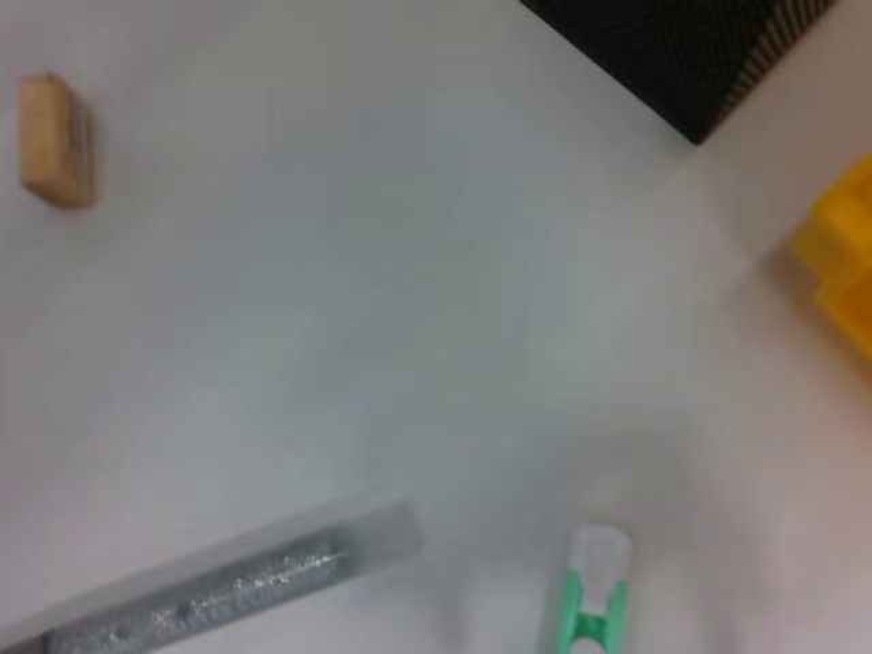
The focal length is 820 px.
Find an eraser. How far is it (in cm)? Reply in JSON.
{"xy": [59, 141], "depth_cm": 22.5}
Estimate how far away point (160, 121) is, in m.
0.25
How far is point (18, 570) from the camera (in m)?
0.23
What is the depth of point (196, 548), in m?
0.22
